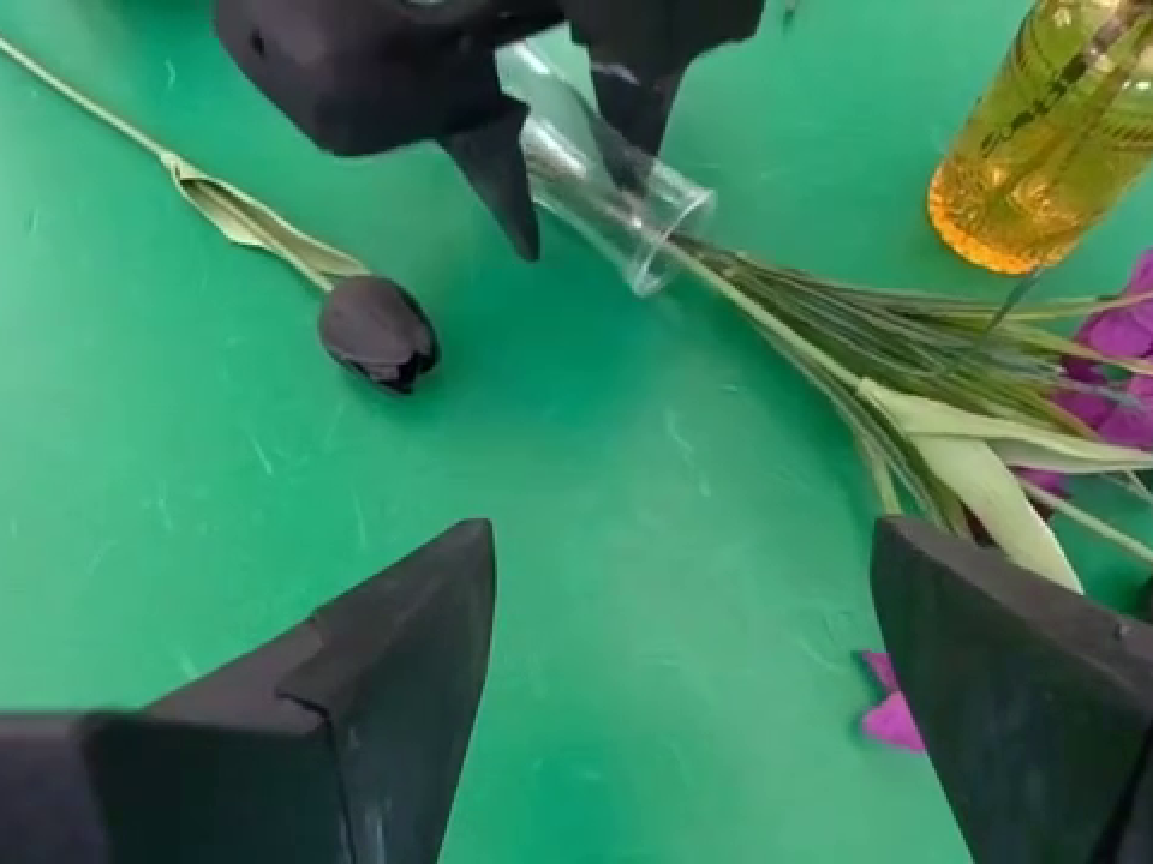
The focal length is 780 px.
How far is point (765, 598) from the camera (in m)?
0.267
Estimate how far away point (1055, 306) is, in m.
0.296
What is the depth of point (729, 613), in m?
0.265
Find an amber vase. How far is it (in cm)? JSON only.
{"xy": [1074, 133], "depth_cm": 25.4}
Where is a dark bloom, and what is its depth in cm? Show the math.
Location: (380, 330)
Opposite edges: (324, 292), (430, 368)
Span in the image = √((430 − 324)² + (368 − 292)²) = 130 px
True span ≈ 4.5 cm
Distance from the camera = focal length × true span ÷ span in the image = 780 × 4.5 ÷ 130 = 27.0 cm
